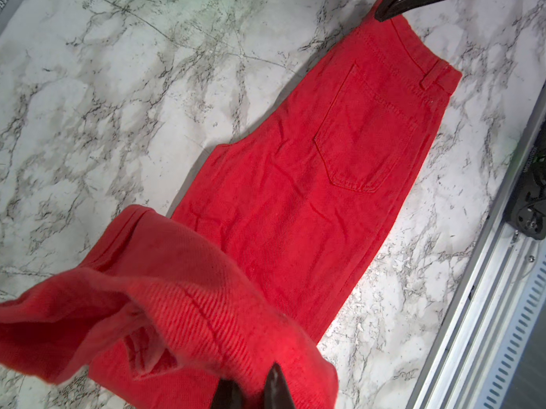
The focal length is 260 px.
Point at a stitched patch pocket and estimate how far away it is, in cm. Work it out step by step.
Position in the image: (361, 138)
Opposite edges: (336, 185), (383, 98)
Span in the image = √((383 - 336)² + (185 - 98)²) = 99 px
Actual span ≈ 13.4 cm
Distance from the camera = focal length × actual span / span in the image = 260 × 13.4 / 99 = 35.2 cm
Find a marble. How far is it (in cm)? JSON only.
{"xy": [117, 82], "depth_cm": 33.6}
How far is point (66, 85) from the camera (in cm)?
32.8
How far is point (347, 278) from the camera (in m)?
0.357
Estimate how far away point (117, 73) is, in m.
0.337
